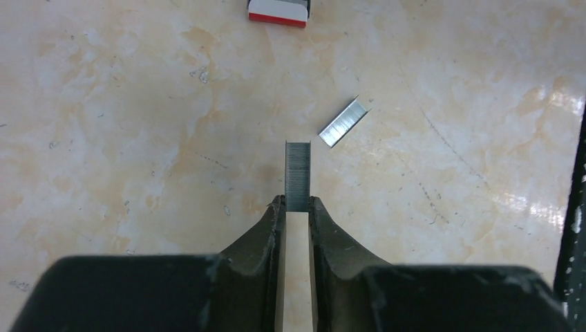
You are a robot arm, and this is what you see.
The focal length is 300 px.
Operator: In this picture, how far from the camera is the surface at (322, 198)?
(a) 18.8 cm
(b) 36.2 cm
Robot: a
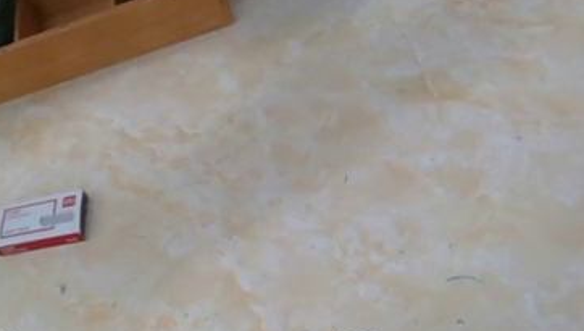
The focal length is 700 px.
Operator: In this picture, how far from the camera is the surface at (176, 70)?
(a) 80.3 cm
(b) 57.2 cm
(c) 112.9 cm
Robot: b
